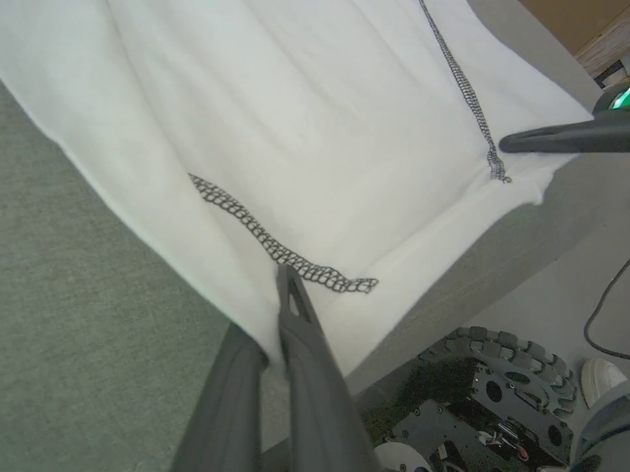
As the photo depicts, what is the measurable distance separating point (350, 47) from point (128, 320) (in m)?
0.219

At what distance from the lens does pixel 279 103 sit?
174 mm

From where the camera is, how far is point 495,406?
0.452 meters

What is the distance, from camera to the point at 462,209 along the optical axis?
20.2 cm

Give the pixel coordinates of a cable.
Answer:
(616,278)

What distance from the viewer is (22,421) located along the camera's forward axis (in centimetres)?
9.8

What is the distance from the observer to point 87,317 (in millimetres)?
113

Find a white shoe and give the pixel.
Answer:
[598, 379]

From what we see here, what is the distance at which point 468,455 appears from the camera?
447mm

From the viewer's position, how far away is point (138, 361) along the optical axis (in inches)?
4.67

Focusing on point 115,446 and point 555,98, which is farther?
point 555,98

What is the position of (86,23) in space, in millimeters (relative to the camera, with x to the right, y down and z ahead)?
(-99, -93, 126)

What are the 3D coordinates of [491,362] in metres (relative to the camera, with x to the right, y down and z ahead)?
(0.251, 0.181, 0.485)

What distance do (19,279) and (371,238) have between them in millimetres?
153

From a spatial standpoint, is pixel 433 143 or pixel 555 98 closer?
pixel 433 143

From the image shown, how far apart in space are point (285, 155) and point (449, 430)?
465mm

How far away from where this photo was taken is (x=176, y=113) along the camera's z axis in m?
0.143

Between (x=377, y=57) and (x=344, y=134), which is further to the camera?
(x=377, y=57)

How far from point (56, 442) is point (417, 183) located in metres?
0.209
